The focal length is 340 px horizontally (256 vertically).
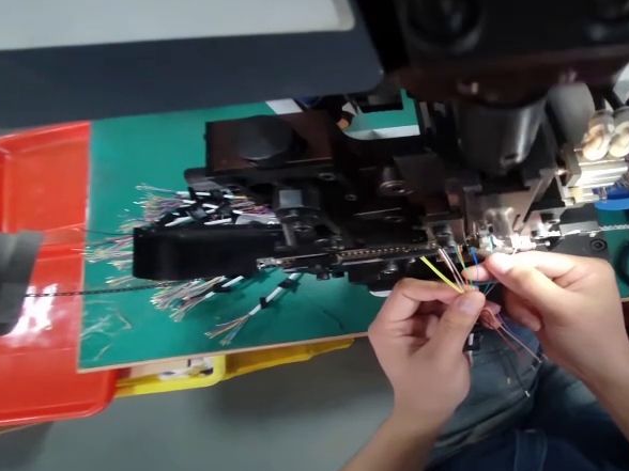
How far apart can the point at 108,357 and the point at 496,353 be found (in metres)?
0.39

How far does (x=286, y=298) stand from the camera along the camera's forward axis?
38.0 cm

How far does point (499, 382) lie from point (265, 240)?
1.010 feet

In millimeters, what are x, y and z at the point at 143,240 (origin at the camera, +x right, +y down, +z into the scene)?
(-89, 7, 259)

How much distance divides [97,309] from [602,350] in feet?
1.58

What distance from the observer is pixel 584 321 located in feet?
0.50

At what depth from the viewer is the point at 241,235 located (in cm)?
25.7

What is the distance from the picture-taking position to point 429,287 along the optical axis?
8.27 inches

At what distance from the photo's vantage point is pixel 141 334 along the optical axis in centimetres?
42.6

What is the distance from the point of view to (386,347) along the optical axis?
8.94 inches

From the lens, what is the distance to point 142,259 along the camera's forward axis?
0.26 metres

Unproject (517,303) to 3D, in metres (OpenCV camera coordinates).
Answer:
(0.120, 0.056, 0.184)

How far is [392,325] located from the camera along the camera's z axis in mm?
226

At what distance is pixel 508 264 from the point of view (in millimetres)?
179

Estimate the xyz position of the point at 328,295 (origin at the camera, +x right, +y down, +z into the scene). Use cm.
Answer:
(1.1, 8.0, 36.2)
